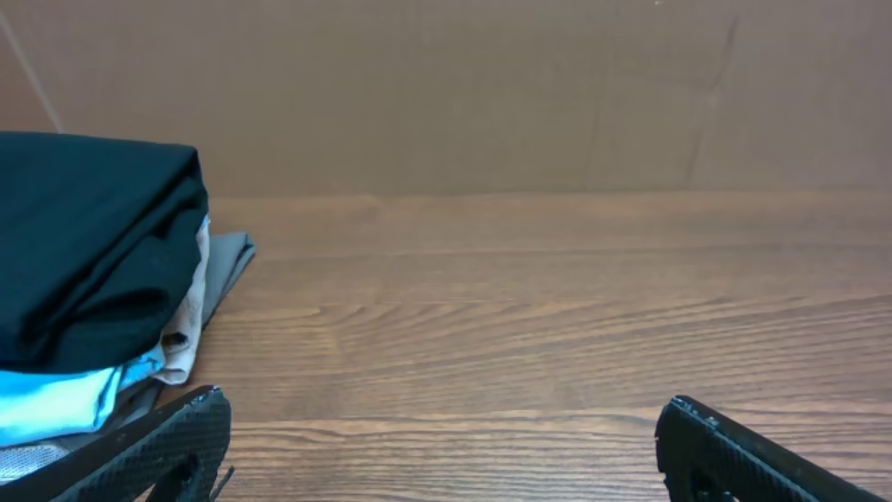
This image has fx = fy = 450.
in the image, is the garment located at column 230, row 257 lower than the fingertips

No.

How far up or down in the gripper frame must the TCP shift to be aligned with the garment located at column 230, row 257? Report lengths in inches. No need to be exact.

Down: 5 inches.

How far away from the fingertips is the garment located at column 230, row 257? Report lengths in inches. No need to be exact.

15 inches.

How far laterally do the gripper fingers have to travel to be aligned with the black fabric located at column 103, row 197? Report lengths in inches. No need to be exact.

Left: 9 inches.

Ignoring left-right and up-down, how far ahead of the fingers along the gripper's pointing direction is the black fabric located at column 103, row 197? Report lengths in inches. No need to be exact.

9 inches.

